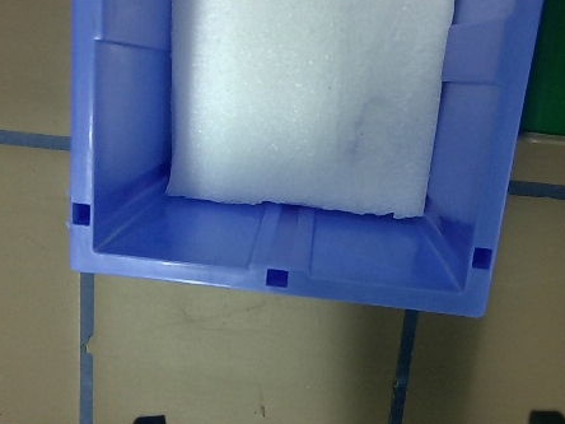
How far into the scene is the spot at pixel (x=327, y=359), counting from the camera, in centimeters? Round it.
It's roughly 44 centimeters from the lens.
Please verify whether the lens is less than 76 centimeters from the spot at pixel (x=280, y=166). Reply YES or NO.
YES
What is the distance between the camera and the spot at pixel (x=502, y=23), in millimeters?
Its depth is about 259 millimeters.
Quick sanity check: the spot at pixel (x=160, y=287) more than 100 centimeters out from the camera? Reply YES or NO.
NO
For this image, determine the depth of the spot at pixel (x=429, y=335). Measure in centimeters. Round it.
43 centimeters.
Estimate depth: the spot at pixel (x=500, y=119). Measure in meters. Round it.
About 0.26 meters.
